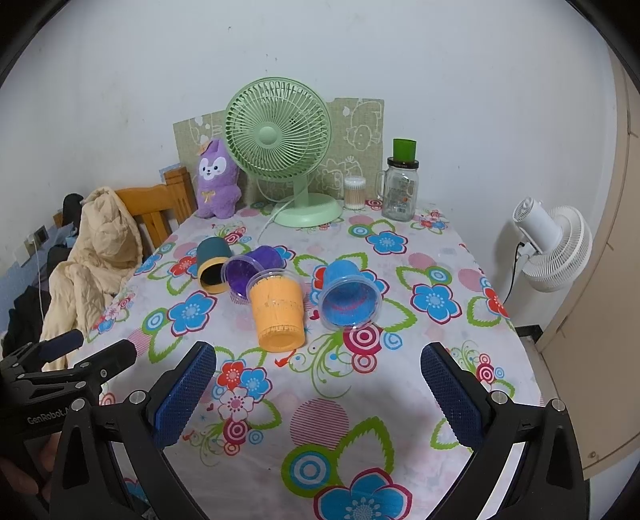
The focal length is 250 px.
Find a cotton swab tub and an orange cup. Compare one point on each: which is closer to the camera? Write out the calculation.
Cotton swab tub: at (355, 192), depth ~ 57.7 cm
Orange cup: at (278, 310), depth ~ 26.5 cm
Compare the depths: 26.5 < 57.7
Closer to the camera: orange cup
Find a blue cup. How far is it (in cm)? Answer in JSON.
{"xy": [350, 296], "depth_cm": 34.2}
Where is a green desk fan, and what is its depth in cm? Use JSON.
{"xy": [280, 144], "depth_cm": 39.3}
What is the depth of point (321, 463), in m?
0.18
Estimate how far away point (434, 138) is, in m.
0.53
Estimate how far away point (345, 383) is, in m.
0.25
